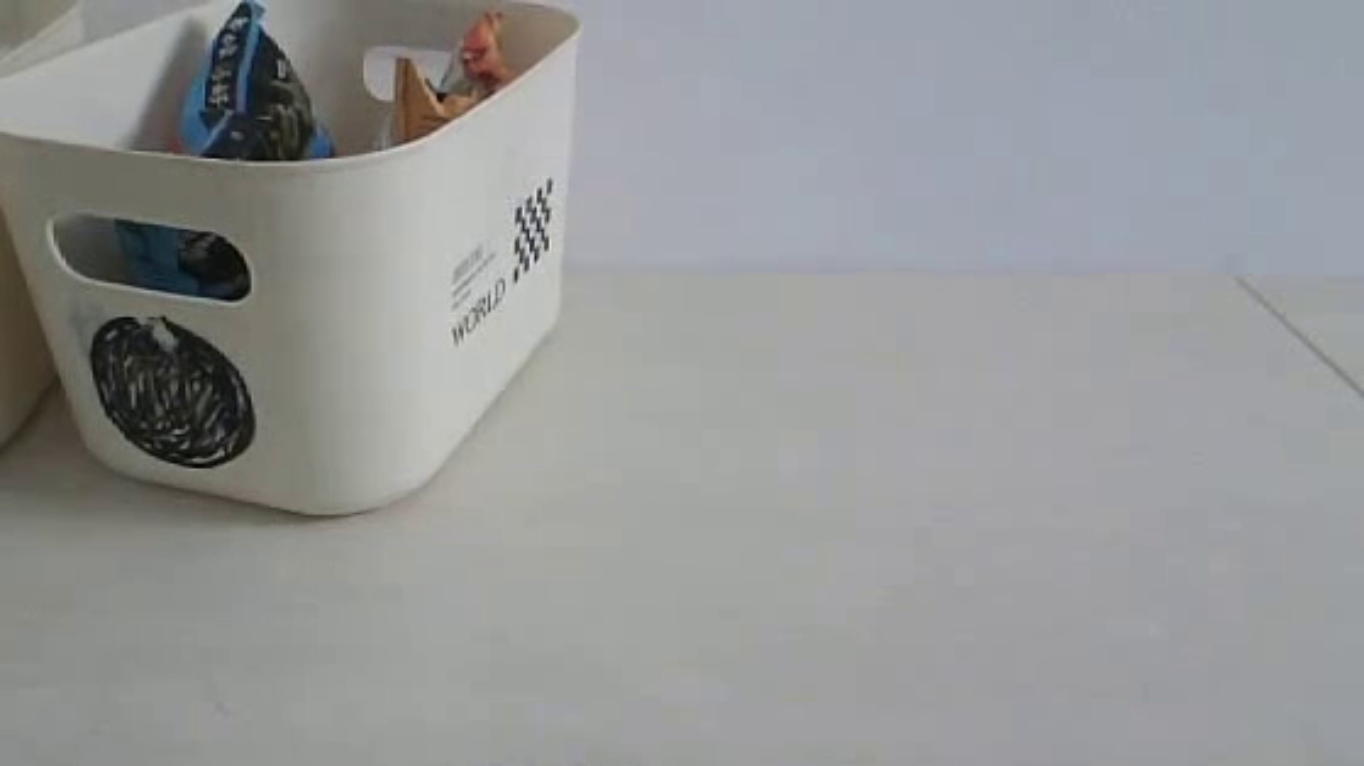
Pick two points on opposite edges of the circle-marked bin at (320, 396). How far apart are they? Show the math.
Actual size ~ 22.9 cm
Edges: (23, 257), (559, 257)
Size in the image = 559 - 23 = 536 px
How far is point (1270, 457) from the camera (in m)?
0.508
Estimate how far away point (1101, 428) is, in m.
0.528
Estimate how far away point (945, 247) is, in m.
0.654
